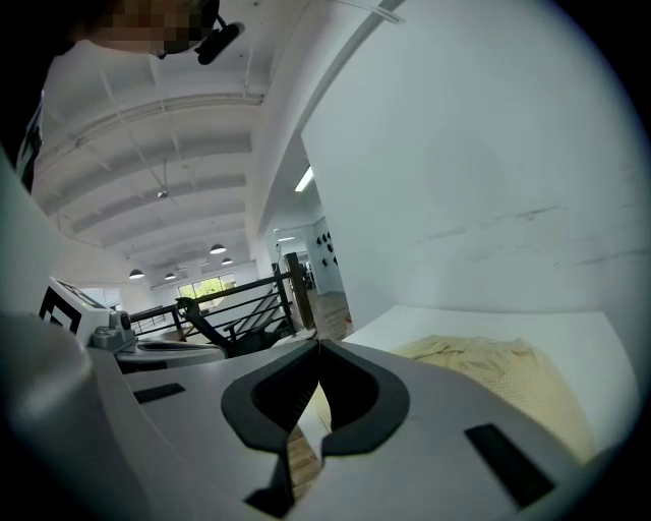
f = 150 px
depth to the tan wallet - No tan wallet visible
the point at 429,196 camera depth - 0.46 metres
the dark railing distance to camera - 1.84 metres
